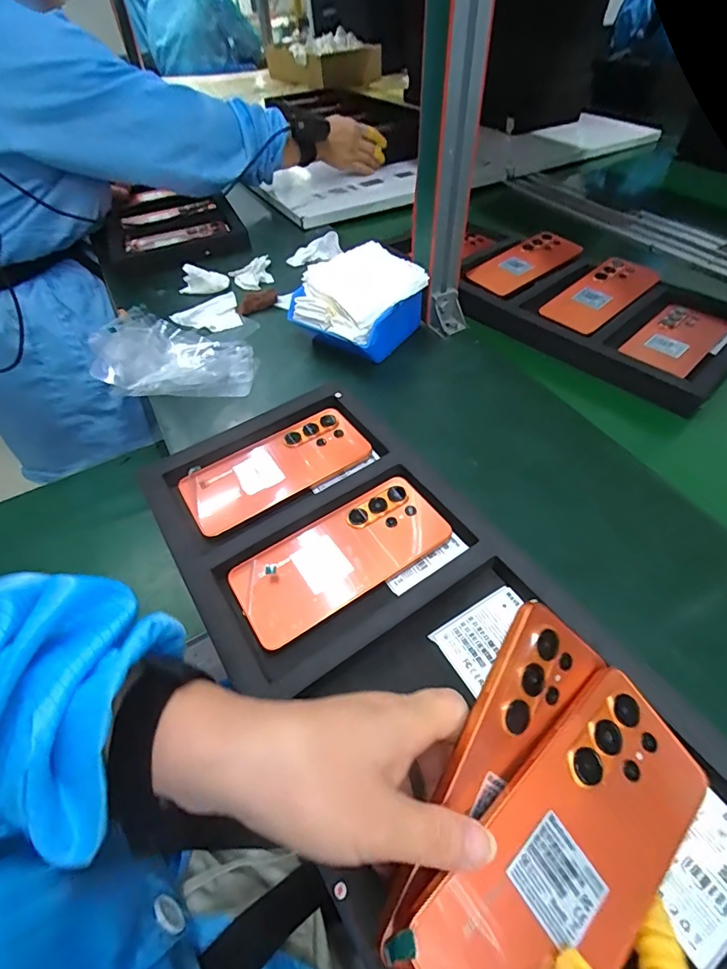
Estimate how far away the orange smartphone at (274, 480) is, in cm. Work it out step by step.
Opposite edges: (190, 513), (357, 430)
Actual size across the view ≈ 17.5 cm
Size in the image = √((357 - 190)² + (513 - 430)²) = 186 px
Focal length ≈ 450 px
Depth = focal length × actual size / size in the image = 450 × 17.5 / 186 = 42.3 cm
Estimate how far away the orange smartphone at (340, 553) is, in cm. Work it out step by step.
Opposite edges: (244, 616), (428, 502)
Actual size across the view ≈ 17.2 cm
Size in the image = √((428 - 244)² + (616 - 502)²) = 216 px
Depth = focal length × actual size / size in the image = 450 × 17.2 / 216 = 35.8 cm
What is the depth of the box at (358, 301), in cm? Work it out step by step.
Opposite edges: (307, 268), (416, 330)
Actual size across the view ≈ 15.4 cm
Size in the image = √((416 - 307)² + (330 - 268)²) = 125 px
Depth = focal length × actual size / size in the image = 450 × 15.4 / 125 = 55.4 cm
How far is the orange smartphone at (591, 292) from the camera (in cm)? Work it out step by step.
Opposite edges: (559, 325), (641, 266)
Actual size across the view ≈ 13.5 cm
Size in the image = √((641 - 559)² + (325 - 266)²) = 101 px
Depth = focal length × actual size / size in the image = 450 × 13.5 / 101 = 60.1 cm
